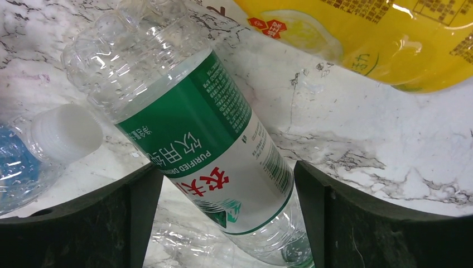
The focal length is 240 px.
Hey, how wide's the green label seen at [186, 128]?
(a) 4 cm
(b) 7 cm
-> a
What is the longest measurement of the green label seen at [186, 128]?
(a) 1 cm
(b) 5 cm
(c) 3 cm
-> b
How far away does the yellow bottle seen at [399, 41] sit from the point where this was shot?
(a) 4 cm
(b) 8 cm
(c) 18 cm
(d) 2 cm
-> b
